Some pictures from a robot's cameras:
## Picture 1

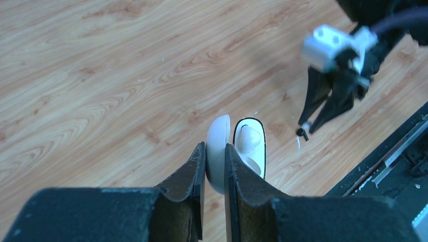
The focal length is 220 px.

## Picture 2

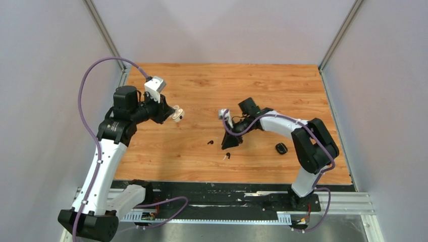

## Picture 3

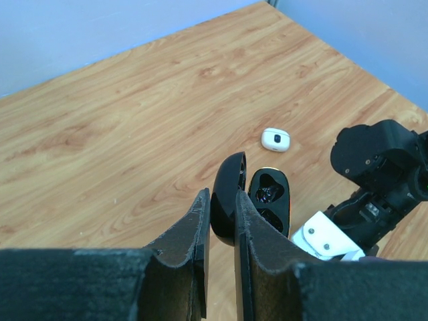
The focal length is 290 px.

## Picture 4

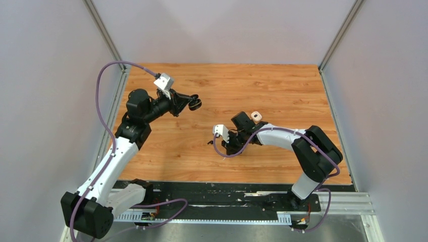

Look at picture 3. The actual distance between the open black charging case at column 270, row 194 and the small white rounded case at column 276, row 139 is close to 38.9 centimeters.
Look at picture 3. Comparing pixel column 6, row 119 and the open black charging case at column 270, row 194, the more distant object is pixel column 6, row 119.
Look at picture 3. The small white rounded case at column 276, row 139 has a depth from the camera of 53.3 centimeters.
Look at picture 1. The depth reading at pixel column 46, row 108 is 39.3 centimeters.
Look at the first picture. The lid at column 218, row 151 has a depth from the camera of 13.4 centimeters.
